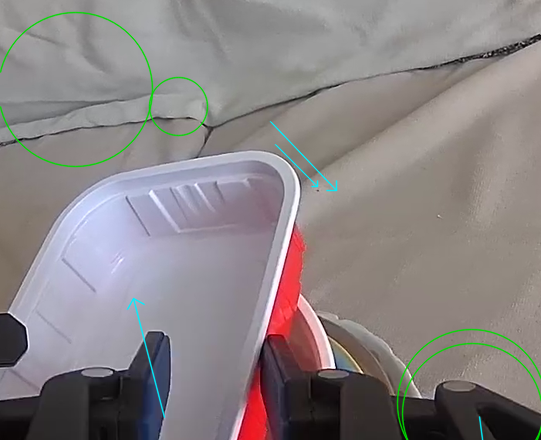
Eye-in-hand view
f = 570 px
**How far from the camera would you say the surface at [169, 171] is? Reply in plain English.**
Somewhere near 20.3 centimetres.

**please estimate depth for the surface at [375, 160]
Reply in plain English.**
43.0 centimetres, roughly.

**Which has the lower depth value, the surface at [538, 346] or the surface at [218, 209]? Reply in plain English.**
Looks like the surface at [218, 209].

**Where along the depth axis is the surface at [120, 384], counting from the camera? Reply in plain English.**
Its depth is about 9.7 centimetres.

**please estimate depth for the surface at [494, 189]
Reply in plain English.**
Its depth is about 36.8 centimetres.

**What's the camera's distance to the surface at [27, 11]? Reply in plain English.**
About 64.5 centimetres from the camera.

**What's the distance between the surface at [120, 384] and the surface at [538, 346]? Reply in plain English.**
About 25.6 centimetres.

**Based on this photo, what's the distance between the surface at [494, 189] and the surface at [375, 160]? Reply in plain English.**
Somewhere around 9.8 centimetres.

